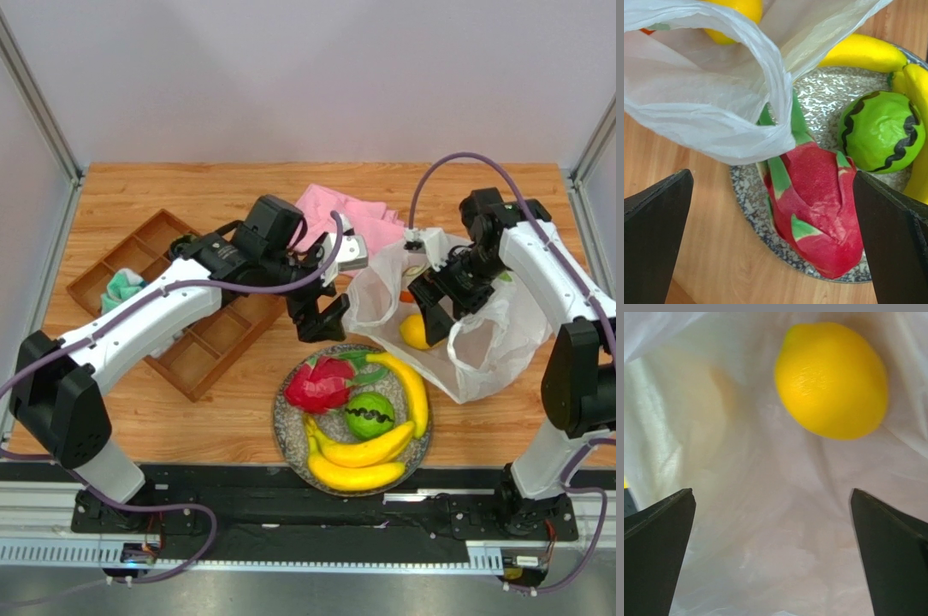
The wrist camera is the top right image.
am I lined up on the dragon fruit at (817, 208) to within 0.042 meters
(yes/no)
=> no
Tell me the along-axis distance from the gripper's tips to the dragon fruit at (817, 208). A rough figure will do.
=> 3 centimeters from the fingertips.
